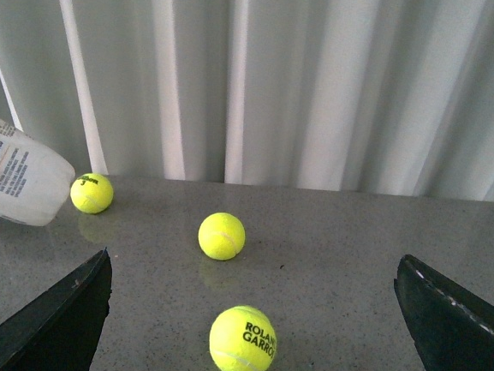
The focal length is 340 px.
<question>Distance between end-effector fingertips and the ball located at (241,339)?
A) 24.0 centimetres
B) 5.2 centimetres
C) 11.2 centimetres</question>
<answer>A</answer>
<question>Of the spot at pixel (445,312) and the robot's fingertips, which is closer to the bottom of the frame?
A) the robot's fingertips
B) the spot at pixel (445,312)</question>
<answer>B</answer>
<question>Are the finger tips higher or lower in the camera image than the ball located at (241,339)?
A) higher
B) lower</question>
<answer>A</answer>
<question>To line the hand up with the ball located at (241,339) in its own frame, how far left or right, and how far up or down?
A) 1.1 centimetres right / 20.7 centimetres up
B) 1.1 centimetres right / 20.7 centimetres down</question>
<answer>B</answer>
